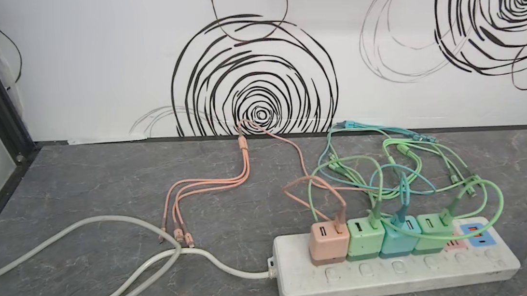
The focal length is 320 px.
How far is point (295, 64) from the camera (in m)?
0.589
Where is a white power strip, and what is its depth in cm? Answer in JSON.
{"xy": [478, 259], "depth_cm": 40.1}
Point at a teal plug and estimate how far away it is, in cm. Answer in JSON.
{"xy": [400, 243], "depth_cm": 37.5}
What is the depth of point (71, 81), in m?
0.559
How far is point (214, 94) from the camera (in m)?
0.604
